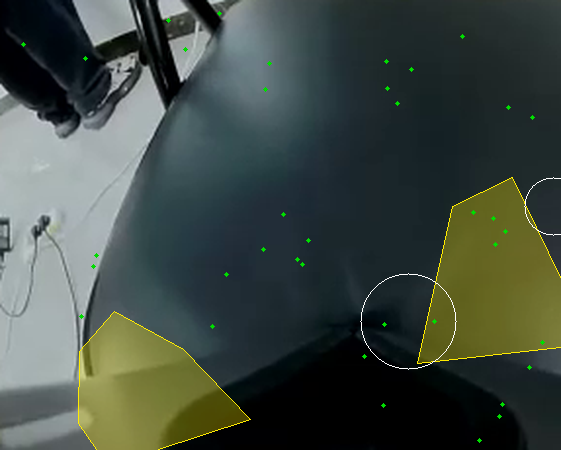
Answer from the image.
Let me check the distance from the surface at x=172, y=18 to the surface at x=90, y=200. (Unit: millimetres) 659 millimeters
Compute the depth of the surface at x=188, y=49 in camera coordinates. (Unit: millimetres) 913 millimeters
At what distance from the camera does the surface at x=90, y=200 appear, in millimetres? 767 millimeters
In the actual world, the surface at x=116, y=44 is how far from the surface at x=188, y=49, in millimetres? 320 millimeters
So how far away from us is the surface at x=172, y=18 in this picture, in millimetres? 894 millimeters
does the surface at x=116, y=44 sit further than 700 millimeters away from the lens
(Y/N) Y
